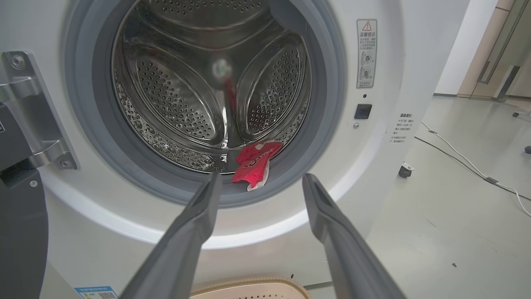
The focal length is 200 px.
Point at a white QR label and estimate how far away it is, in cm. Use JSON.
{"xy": [367, 36], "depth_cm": 23.9}
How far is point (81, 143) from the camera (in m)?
0.244
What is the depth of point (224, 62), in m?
0.529
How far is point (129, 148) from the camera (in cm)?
27.9
